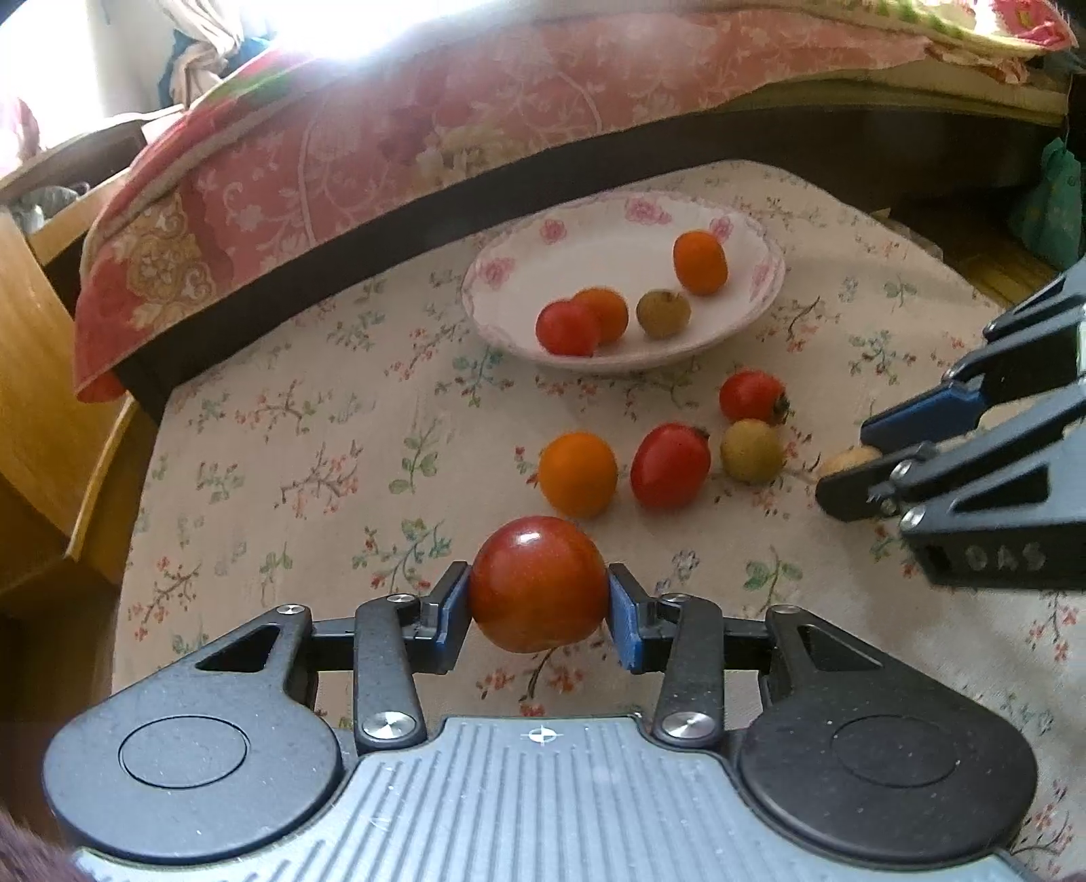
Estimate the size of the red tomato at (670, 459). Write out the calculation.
Real span ≈ 3.3 cm
Endpoints: (670, 423), (670, 508)
Apparent span = 508 − 423 = 85 px
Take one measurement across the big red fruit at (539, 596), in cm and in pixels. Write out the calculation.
Real span ≈ 3.7 cm
Endpoints: (520, 518), (552, 647)
Apparent span = √((552 − 520)² + (647 − 518)²) = 133 px
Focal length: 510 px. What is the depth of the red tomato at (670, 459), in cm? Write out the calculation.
Depth = focal length × real span ÷ apparent span = 510 × 3.3 ÷ 85 = 19.8 cm
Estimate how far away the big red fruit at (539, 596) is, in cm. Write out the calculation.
Depth = focal length × real span ÷ apparent span = 510 × 3.7 ÷ 133 = 14.2 cm
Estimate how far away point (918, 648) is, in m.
0.137
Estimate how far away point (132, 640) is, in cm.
20.1
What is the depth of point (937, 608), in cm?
14.4
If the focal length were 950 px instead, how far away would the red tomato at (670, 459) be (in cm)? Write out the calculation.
Depth = focal length × real span ÷ apparent span = 950 × 3.3 ÷ 85 = 36.9 cm
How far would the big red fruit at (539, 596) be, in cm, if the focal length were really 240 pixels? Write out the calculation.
Depth = focal length × real span ÷ apparent span = 240 × 3.7 ÷ 133 = 6.7 cm
